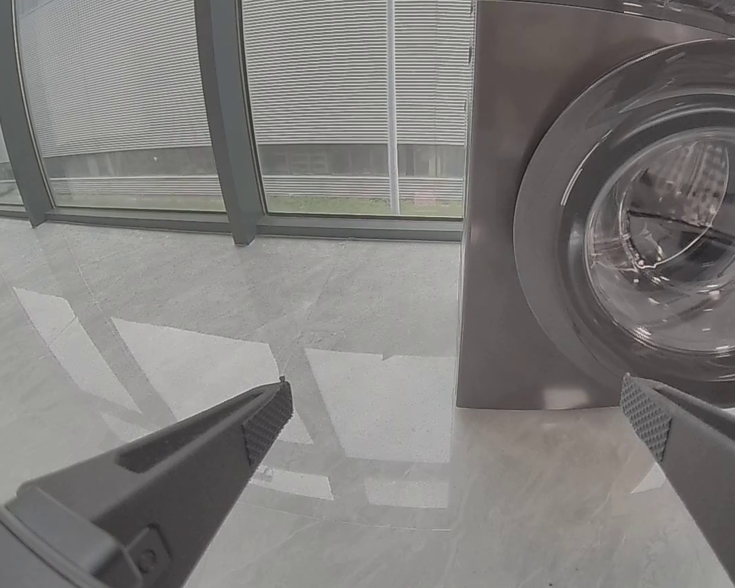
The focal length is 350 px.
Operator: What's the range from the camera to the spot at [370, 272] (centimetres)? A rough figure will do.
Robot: It's 114 cm away.
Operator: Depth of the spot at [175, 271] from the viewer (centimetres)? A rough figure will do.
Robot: Estimated at 123 cm.
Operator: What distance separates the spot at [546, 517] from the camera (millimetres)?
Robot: Roughly 519 mm from the viewpoint.
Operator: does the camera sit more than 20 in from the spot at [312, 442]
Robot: yes
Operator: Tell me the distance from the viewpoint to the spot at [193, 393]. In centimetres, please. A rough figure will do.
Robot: The spot at [193, 393] sits about 82 cm away.
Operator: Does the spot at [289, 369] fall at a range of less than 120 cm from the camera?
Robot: yes
